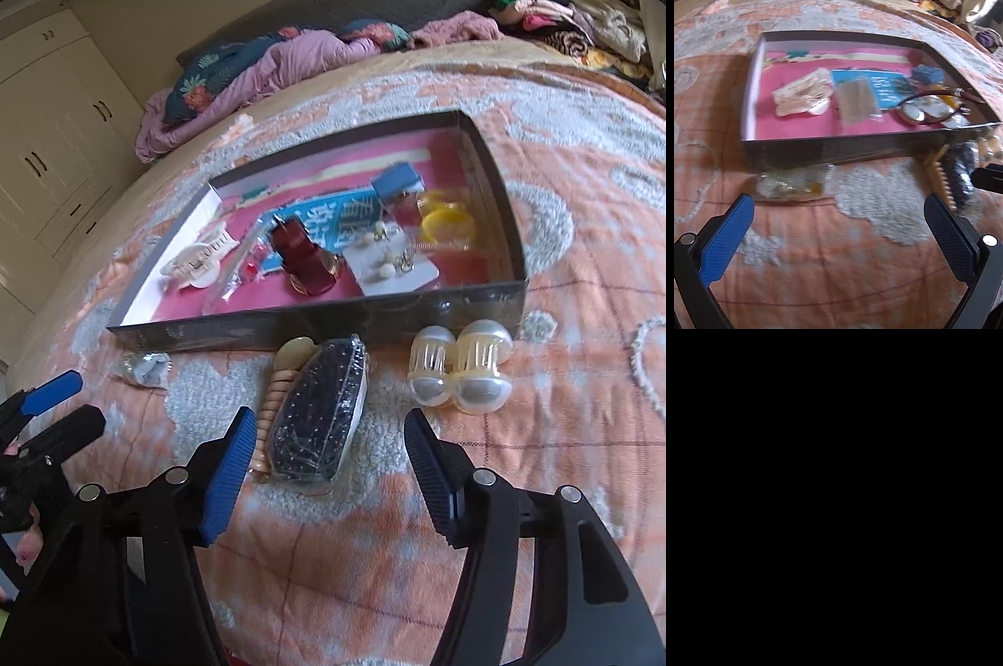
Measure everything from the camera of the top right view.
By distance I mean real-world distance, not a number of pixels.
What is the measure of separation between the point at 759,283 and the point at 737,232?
6.7 cm

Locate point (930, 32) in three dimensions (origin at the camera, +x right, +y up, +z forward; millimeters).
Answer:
(294, 407, 519)

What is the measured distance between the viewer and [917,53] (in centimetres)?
34.1

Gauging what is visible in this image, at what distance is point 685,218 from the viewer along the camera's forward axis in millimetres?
139

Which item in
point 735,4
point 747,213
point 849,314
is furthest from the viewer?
point 735,4

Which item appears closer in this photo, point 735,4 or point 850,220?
point 850,220

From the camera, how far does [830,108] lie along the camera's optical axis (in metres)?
0.229

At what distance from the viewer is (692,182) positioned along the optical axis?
6.14 inches

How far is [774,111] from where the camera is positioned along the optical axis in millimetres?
215

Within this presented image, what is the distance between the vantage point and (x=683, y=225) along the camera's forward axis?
0.444 ft

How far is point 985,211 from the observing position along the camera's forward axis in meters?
0.186

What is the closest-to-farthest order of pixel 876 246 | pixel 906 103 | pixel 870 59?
pixel 876 246, pixel 906 103, pixel 870 59

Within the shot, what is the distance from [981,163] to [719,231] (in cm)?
25.6

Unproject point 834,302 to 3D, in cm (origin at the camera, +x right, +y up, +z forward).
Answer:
(-0.3, -10.1, 12.8)

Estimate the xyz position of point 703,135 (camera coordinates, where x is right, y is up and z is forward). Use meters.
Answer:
(-0.139, 0.026, 0.183)

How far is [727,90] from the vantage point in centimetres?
22.9

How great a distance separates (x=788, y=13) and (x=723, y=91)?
1.213 feet

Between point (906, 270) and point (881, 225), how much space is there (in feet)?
0.145

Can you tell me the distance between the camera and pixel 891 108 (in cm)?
24.2

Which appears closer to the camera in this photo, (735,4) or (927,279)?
(927,279)

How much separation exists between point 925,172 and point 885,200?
59mm

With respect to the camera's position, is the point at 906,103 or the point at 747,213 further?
the point at 906,103

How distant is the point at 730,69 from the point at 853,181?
0.237 meters
